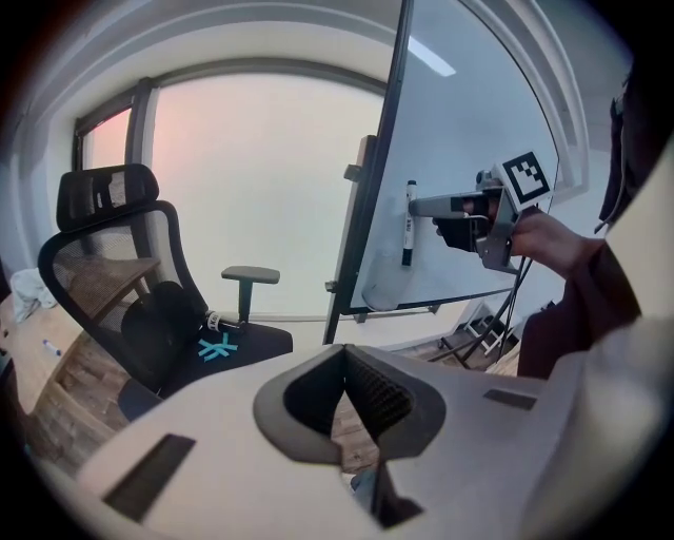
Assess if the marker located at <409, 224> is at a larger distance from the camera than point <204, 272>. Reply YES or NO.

NO.

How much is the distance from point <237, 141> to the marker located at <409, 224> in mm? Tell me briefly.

roughly 988 millimeters

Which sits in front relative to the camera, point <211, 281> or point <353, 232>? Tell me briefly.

Should be point <353, 232>.

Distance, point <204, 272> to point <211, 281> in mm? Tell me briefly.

About 74 millimeters apart.

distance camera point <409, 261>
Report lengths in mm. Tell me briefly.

The camera is 246 millimeters from point <409, 261>.

